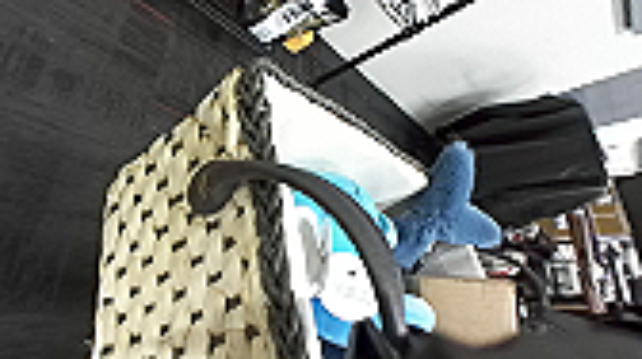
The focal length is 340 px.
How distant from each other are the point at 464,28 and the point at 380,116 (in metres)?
0.672

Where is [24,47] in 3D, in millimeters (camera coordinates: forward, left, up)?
(770, 662, 321)

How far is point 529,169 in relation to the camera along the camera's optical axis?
1.449 meters

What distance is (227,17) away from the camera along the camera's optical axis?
3.387 ft

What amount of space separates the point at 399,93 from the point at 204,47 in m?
1.140

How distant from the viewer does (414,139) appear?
2.351 m

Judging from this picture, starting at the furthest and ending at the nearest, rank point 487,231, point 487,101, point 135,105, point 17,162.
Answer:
point 487,101
point 135,105
point 17,162
point 487,231

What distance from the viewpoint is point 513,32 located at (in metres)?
1.478

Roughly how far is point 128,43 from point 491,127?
1.546m

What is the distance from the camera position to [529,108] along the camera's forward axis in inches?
62.40

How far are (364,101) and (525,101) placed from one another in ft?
2.589

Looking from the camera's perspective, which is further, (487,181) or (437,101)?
(437,101)

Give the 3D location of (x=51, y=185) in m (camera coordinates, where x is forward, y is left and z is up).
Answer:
(0.753, 0.587, 0.009)

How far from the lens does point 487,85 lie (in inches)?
71.03

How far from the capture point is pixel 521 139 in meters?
1.558

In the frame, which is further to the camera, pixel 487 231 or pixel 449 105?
pixel 449 105

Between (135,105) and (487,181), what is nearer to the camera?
(135,105)

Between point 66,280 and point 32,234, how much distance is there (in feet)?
0.390

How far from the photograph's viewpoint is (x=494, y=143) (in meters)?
1.643

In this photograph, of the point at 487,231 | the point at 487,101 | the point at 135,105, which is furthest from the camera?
the point at 487,101

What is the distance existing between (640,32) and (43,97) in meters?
2.065

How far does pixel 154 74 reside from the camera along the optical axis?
100.4 cm

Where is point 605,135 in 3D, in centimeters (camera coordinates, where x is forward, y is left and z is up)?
(215.6, -183.4, 34.0)
